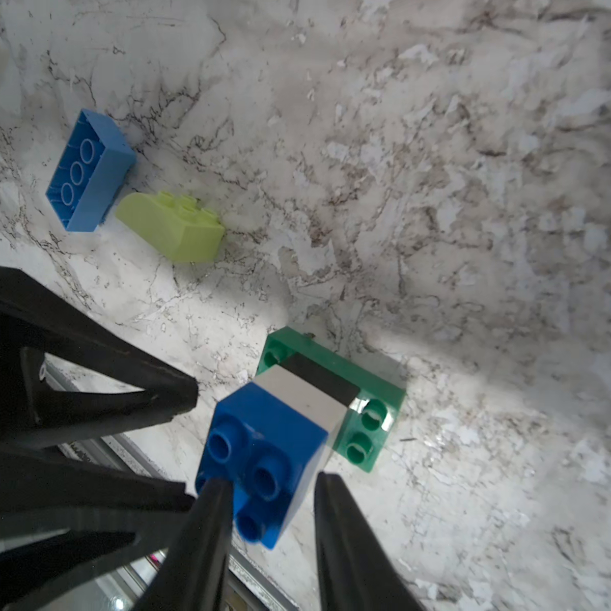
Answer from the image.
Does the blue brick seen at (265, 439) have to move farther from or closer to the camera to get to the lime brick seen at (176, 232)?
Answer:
farther
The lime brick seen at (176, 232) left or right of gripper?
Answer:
left
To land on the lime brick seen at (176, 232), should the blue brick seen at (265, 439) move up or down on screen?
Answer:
up
